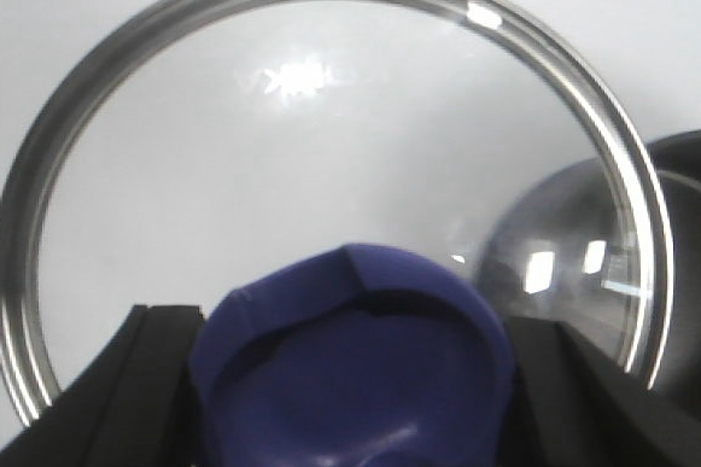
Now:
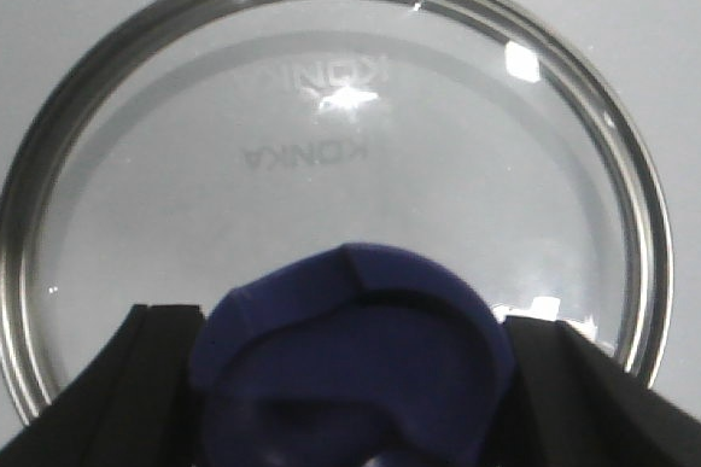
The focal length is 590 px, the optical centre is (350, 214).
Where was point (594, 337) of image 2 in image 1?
hidden
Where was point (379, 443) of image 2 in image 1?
moved
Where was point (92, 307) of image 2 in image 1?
out of view
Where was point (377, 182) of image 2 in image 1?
hidden
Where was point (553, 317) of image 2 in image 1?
hidden
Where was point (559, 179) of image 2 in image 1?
hidden
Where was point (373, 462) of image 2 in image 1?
moved
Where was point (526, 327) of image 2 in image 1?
on the gripper
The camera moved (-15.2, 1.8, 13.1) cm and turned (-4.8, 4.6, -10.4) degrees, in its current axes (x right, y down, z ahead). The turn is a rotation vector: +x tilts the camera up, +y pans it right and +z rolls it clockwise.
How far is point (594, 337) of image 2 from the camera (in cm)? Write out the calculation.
Same point in image 1: hidden, so can't triangulate
Depth by eye ≈ 17.2 cm
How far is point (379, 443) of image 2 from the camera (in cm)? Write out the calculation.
Same point in image 1: it moved, so can't triangulate
Depth by eye ≈ 9.2 cm
